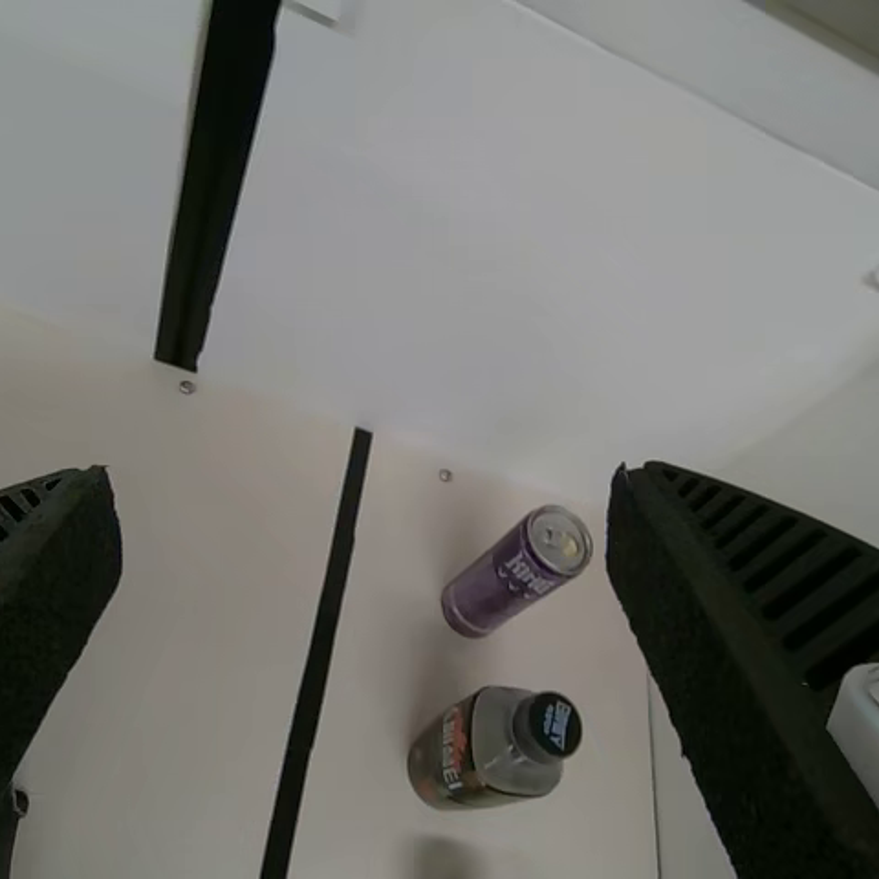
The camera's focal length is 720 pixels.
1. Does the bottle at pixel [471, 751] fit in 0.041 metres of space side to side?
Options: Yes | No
No
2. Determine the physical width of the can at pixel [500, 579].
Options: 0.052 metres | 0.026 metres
0.052 metres
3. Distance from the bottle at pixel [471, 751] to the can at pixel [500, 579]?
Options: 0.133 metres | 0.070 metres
0.133 metres
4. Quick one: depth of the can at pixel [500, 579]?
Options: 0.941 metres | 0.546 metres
0.546 metres
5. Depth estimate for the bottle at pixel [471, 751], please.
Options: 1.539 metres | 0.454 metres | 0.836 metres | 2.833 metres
0.454 metres
